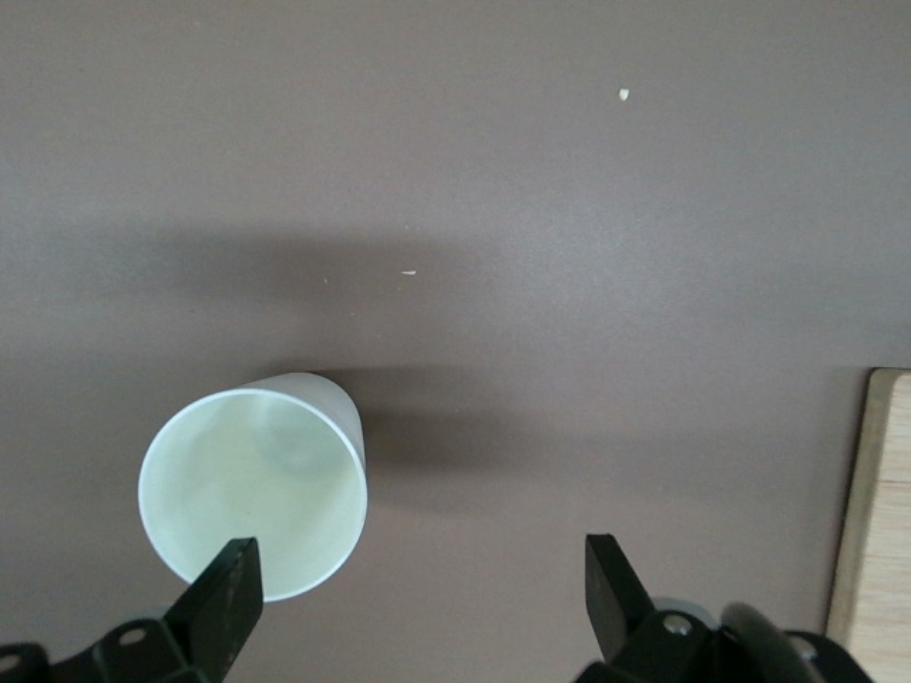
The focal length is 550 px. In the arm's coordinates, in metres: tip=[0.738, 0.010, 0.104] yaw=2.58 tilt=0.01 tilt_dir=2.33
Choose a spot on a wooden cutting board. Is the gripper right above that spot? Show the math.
Wooden cutting board: pixel (871, 596)
Going straight down, the gripper lands at: (433, 441)
Offset right in the picture ~ 0.215 m
Offset up in the picture ~ -0.079 m
Picture right, in the arm's axes = (cos(yaw), sin(yaw)) = (cos(2.58), sin(2.58)) = (-0.846, 0.533)
Picture up, in the arm's axes = (-sin(yaw), cos(yaw)) = (-0.533, -0.846)
Move = offset right * picture right + offset up * picture up = 0.215 * (-0.846, 0.533) + (-0.079) * (-0.533, -0.846) = (-0.140, 0.181) m
Goal = tip + move = (0.738, 0.010) + (-0.140, 0.181) = (0.598, 0.191) m
Length of the move = sqrt((-0.140)**2 + 0.181**2) = 0.229 m
Lined up (within 0.02 m)? 0.229 >= 0.02, so no
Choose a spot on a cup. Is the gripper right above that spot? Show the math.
Cup: pixel (261, 458)
Going straight down, the gripper lands at: (433, 441)
Offset right in the picture ~ -0.082 m
Offset up in the picture ~ -0.007 m
Picture right, in the arm's axes = (cos(yaw), sin(yaw)) = (cos(2.58), sin(2.58)) = (-0.846, 0.533)
Picture up, in the arm's axes = (-sin(yaw), cos(yaw)) = (-0.533, -0.846)
Move = offset right * picture right + offset up * picture up = -0.082 * (-0.846, 0.533) + (-0.007) * (-0.533, -0.846) = (0.073, -0.038) m
Goal = tip + move = (0.738, 0.010) + (0.073, -0.038) = (0.811, -0.028) m
Length of the move = sqrt(0.073**2 + (-0.038)**2) = 0.082 m
Lined up (within 0.02 m)? 0.082 >= 0.02, so no
